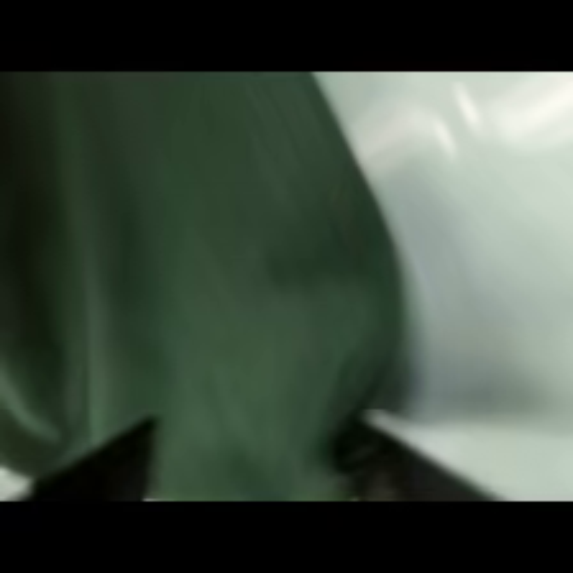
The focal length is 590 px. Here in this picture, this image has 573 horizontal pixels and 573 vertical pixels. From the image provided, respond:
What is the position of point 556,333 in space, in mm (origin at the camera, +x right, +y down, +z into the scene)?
(67, 3, 128)

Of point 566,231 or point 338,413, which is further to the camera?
point 338,413

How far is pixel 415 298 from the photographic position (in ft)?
0.474

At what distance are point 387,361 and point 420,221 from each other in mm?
44

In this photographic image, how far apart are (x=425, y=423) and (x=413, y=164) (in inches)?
2.93

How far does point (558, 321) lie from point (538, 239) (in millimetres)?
20

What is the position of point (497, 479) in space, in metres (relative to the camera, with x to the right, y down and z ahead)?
(0.067, 0.044, 0.159)

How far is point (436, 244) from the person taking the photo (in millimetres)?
133

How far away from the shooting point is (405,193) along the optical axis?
0.428ft

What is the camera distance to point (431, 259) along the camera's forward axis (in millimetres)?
136

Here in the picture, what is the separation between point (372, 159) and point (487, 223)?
2.8 cm

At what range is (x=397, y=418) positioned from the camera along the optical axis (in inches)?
6.68

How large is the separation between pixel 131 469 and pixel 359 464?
66 millimetres

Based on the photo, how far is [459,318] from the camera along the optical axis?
0.459 feet

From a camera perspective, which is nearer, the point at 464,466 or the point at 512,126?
the point at 512,126

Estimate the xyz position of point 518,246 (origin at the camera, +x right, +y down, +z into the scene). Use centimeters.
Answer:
(5.6, -1.5, 12.3)

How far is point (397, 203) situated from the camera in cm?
13.3

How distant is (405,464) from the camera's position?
15.2cm

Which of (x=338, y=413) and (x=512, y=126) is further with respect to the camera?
(x=338, y=413)

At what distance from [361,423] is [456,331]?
2.05 inches

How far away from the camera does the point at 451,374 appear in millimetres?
150
